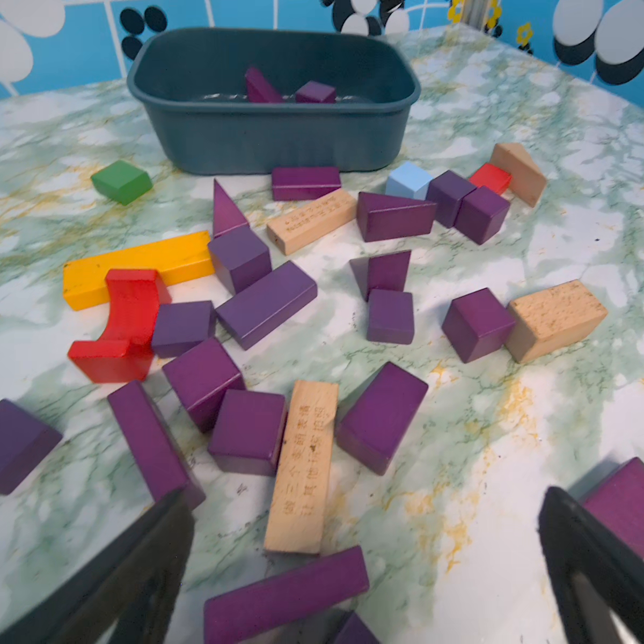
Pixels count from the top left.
**In Hebrew reading order, which of the yellow bar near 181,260 or the purple brick near 6,444 would be read last? Answer in JSON.**
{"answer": "the purple brick"}

**If I widen the canvas only on the side opposite where the yellow bar lies relative to the gripper, do I extend the right or left edge? Answer in JSON.**
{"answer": "right"}

**If this photo were printed as a transparency, would the green cube near 121,182 appear on the right or left when viewed face-up? Answer in JSON.**
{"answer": "left"}

**Sliding the camera sideways to get the purple brick near 6,444 out of the shot quickest, which way should it move, right or left? Answer in JSON.**
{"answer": "right"}

**Would the purple brick near 6,444 need a longer hook than the green cube near 121,182 to pull it in to the camera? Answer in JSON.**
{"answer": "no"}

